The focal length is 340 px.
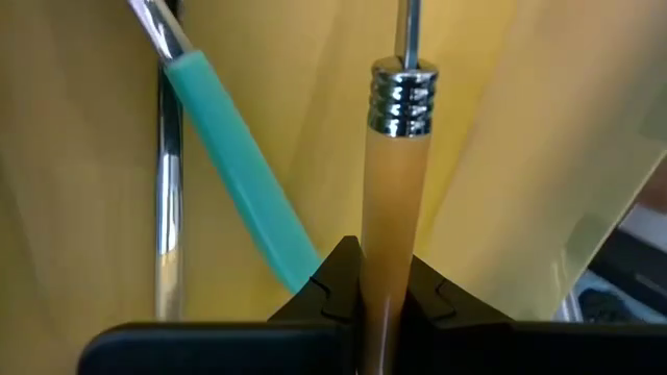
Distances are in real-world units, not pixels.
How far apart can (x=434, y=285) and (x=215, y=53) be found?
0.253ft

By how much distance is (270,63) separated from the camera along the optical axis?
3.69 inches

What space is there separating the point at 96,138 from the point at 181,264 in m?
0.050

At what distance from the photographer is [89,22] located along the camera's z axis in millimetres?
73

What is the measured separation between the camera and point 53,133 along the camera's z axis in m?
0.080

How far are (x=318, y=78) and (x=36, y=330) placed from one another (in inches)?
4.59

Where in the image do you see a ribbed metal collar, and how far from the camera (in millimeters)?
(402,99), 54 millimeters

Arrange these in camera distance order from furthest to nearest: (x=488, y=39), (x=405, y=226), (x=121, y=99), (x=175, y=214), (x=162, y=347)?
1. (x=488, y=39)
2. (x=175, y=214)
3. (x=121, y=99)
4. (x=405, y=226)
5. (x=162, y=347)

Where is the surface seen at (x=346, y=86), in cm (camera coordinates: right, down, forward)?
(0.3, -3.4, 11.0)

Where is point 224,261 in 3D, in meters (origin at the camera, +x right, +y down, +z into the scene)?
(-0.041, 0.026, 0.124)

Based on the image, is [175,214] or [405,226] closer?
[405,226]

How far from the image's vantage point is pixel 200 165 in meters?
0.101

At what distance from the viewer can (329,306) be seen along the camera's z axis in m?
0.063

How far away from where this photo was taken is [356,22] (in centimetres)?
9.8

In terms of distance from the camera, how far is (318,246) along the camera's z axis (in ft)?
0.484

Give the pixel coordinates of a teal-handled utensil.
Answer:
[245,166]

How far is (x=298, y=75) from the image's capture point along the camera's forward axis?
10.0cm

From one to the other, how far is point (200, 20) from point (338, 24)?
0.037 meters

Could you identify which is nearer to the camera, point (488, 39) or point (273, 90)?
point (273, 90)

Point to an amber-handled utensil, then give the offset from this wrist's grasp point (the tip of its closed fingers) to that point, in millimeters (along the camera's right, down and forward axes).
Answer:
(388, 188), offset (-1, -20, -52)
